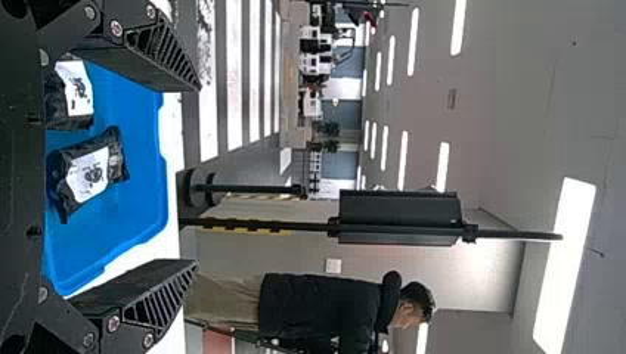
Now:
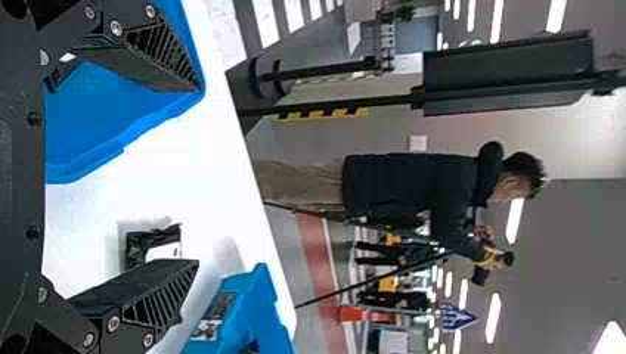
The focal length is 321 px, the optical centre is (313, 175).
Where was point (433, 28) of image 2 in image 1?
[354, 162]
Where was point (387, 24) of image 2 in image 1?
[316, 152]
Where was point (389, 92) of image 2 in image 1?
[310, 218]
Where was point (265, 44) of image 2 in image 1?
[203, 158]
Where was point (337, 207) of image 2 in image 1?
[250, 326]
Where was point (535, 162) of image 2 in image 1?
[425, 292]
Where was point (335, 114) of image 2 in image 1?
[259, 231]
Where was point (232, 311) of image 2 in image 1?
out of view
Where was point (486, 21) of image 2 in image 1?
[394, 164]
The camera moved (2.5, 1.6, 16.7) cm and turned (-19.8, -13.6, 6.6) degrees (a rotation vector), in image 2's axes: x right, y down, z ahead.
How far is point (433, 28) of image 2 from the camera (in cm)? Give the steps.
In image 1: (354, 162)
Lens distortion: small
With the camera's turn undone = (354, 162) rotated by (19.8, 13.6, -6.6) degrees = (434, 29)
Parallax in x = 434 - 433 = 1 px, too small to triangulate
Depth by eye ≈ 747.4 cm
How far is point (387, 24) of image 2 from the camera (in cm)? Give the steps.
In image 1: (316, 152)
Lens distortion: small
With the camera's turn undone = (316, 152) rotated by (19.8, 13.6, -6.6) degrees = (388, 25)
Parallax in x = 388 - 387 = 1 px, too small to triangulate
Depth by eye ≈ 767.1 cm
